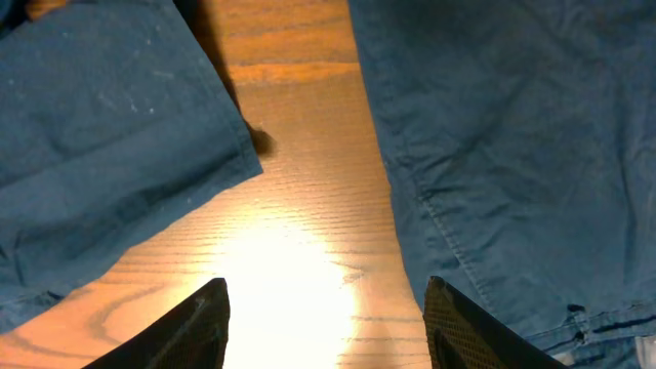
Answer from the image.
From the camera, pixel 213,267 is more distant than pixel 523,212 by 48mm.
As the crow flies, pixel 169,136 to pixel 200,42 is 89mm.
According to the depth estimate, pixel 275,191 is 309mm from the camera.
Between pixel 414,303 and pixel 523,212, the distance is 129mm.
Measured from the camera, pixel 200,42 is 293mm away.
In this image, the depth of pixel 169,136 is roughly 306mm.
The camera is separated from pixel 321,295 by 322mm.
